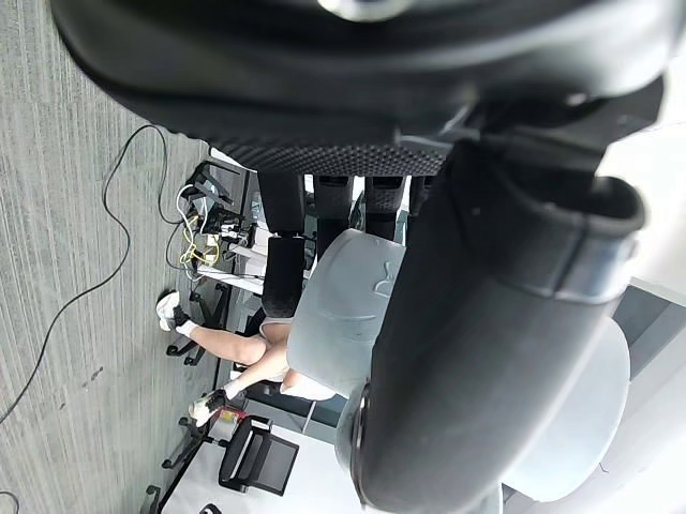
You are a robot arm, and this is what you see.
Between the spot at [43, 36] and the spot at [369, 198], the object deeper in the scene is the spot at [43, 36].
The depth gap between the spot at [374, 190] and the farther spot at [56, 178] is 744 millimetres.
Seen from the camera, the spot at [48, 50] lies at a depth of 733 millimetres.
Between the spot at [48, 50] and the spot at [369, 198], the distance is 1077 millimetres.
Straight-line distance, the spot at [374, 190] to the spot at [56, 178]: 1153 millimetres.
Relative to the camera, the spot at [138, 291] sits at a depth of 1414 millimetres.
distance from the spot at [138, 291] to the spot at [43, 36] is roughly 979 millimetres
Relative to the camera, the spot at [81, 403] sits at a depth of 1287 millimetres.
